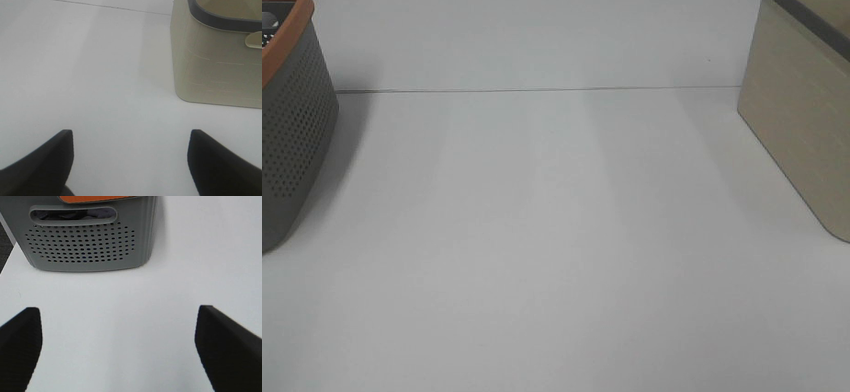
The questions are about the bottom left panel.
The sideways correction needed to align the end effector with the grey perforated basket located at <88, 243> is 4.1 cm to the left.
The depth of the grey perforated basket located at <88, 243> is 39.6 cm.
